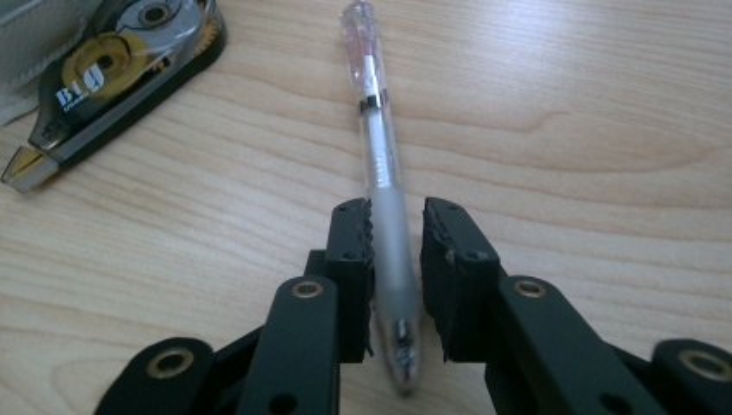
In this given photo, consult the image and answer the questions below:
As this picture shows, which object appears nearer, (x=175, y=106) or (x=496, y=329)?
(x=496, y=329)

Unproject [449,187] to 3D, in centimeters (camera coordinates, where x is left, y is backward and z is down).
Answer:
(-2.8, -12.4, -0.7)

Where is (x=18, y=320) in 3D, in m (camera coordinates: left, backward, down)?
(0.100, -0.108, 0.033)

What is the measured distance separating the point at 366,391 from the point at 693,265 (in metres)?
0.102

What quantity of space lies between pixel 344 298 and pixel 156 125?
0.110 metres

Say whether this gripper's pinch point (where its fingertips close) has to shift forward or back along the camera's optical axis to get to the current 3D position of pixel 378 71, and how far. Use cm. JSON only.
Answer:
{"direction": "forward", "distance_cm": 2.7}

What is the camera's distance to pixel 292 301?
0.219 feet

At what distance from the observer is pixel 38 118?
125 millimetres

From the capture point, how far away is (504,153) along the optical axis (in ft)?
0.424

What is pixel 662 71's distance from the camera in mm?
143

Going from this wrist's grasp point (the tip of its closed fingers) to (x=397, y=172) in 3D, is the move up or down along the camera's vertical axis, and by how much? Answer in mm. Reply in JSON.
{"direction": "up", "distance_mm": 19}

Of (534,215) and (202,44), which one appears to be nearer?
(534,215)

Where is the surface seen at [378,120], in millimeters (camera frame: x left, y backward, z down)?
(-5, -125, -29)

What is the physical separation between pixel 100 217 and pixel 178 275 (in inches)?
1.46

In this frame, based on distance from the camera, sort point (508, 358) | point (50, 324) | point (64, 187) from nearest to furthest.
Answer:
point (508, 358)
point (50, 324)
point (64, 187)

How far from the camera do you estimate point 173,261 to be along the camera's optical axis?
0.116 metres

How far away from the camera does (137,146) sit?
13.6 centimetres

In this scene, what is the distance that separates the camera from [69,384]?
0.101 m

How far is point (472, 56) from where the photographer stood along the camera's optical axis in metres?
0.150

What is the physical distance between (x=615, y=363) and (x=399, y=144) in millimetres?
95

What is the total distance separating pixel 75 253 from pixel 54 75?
0.067 meters

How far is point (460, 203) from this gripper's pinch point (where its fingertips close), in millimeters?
26

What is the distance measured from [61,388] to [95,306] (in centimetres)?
2.2

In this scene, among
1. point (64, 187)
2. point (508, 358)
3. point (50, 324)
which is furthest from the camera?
point (64, 187)

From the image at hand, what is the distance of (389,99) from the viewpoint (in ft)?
0.466

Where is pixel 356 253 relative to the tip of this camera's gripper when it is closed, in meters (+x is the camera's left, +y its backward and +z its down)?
(0.011, 0.036, 0.001)
